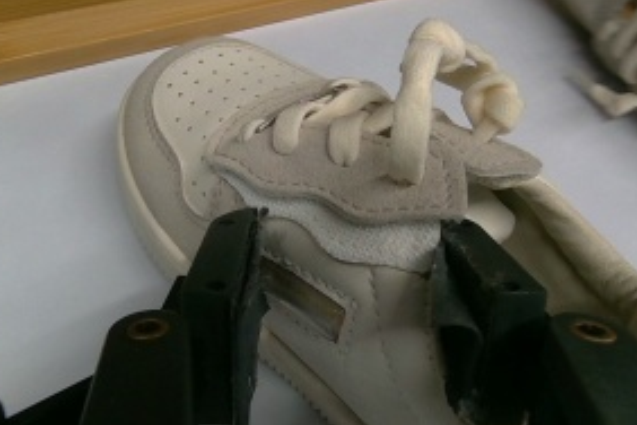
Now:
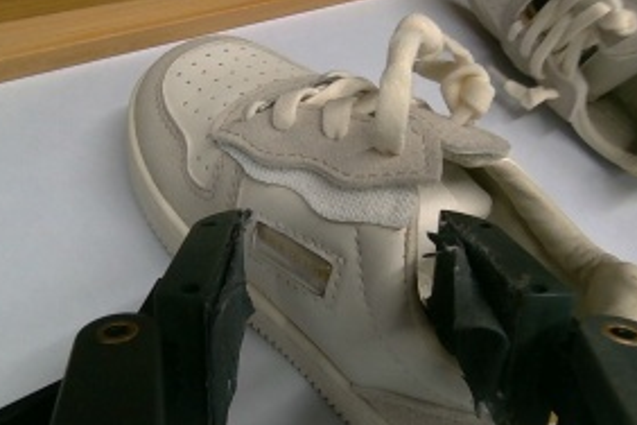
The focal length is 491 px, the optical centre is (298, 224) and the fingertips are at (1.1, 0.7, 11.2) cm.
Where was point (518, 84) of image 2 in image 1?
[606, 89]
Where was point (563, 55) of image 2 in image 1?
out of view
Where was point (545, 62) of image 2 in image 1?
out of view
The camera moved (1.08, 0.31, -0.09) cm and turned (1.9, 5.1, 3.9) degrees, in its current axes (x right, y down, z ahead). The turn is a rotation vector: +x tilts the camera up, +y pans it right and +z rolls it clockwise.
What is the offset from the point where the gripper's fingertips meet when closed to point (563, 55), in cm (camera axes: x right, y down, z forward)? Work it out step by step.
In image 1: out of view, so can't triangulate
Depth by eye ≈ 22.0 cm
Right of the camera ≈ 12.0 cm
Down from the camera ≈ -7.7 cm
From the fingertips = (right, down, depth) - fingertips = (12.0, -7.7, 22.0) - (1.1, 0.7, 11.2) = (10.9, -8.4, 10.8) cm
Between the fingers? no
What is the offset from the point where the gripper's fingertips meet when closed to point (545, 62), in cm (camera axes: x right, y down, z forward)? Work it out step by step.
In image 1: out of view, so can't triangulate
Depth by eye ≈ 22.8 cm
Right of the camera ≈ 11.6 cm
Down from the camera ≈ -7.6 cm
From the fingertips = (right, down, depth) - fingertips = (11.6, -7.6, 22.8) - (1.1, 0.7, 11.2) = (10.5, -8.3, 11.6) cm
Between the fingers? no
